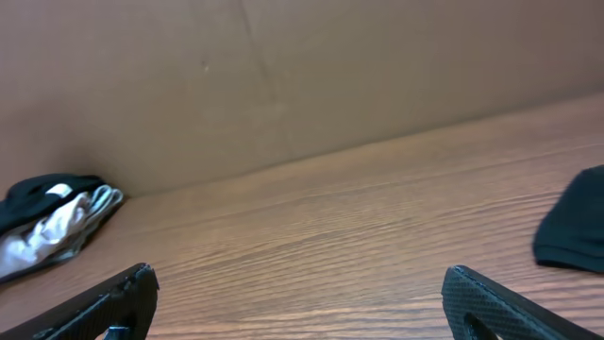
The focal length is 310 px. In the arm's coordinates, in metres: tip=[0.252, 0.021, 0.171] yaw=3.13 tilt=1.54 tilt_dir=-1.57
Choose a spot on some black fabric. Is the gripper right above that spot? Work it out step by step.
Black fabric: pixel (569, 237)
Where the gripper would land: below the image
Gap right in the image ~ 0.211 m
Gap up in the image ~ 0.158 m
Image right, in the arm's axes = (cos(yaw), sin(yaw)) = (cos(3.13), sin(3.13)) = (-1.000, 0.012)
Image up, in the arm's axes = (-sin(yaw), cos(yaw)) = (-0.012, -1.000)
Move = gap right * image right + gap up * image up = 0.211 * (-1.000, 0.012) + 0.158 * (-0.012, -1.000) = (-0.213, -0.155) m
Target = tip + move = (0.252, 0.021) + (-0.213, -0.155) = (0.039, -0.134) m
Distance to move = sqrt((-0.213)**2 + (-0.155)**2) = 0.263 m
Lined up (within 0.02 m)? 0.263 >= 0.02, so no
